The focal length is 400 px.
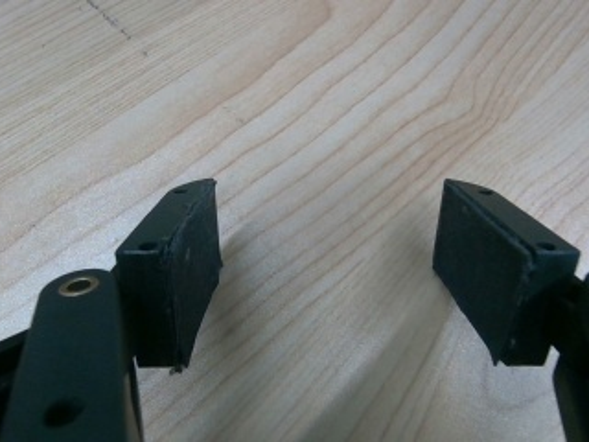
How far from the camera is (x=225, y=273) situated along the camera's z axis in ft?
0.344

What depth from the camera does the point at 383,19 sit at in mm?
147

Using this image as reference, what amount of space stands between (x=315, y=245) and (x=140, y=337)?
55mm

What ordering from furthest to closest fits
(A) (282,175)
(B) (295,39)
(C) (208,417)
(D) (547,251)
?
(B) (295,39)
(A) (282,175)
(C) (208,417)
(D) (547,251)

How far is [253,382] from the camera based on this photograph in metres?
0.093

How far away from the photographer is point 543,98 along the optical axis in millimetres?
131

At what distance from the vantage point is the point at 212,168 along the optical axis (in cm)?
11.9

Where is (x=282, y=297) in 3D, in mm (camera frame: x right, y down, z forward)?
(-3, 19, 102)

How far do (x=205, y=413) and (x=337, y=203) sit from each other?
0.206 ft

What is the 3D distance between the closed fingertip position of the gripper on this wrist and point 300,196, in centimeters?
1.7

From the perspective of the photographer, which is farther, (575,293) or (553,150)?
(553,150)

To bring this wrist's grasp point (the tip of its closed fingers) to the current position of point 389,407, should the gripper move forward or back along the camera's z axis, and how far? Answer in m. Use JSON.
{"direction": "back", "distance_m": 0.022}

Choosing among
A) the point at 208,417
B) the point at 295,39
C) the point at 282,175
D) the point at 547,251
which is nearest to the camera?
the point at 547,251

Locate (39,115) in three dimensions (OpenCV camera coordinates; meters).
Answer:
(-0.082, -0.034, 0.128)

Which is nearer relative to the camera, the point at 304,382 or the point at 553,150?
the point at 304,382

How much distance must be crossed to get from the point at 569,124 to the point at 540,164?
2.1 cm

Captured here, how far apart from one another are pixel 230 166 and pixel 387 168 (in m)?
0.047

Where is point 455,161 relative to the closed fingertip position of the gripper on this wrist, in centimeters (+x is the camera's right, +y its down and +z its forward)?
(3.7, -2.5, 0.8)

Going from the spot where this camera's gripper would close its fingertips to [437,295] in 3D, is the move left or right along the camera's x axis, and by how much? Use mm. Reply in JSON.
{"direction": "right", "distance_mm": 24}

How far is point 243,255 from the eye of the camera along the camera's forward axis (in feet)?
0.351

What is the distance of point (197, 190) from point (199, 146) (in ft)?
0.162

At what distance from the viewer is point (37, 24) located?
0.146 m

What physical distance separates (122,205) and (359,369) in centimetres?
7.8

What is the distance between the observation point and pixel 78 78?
134mm

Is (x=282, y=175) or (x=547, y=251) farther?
(x=282, y=175)

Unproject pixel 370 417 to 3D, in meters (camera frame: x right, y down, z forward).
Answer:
(0.017, 0.044, 0.090)

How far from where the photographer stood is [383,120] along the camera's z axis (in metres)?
0.126
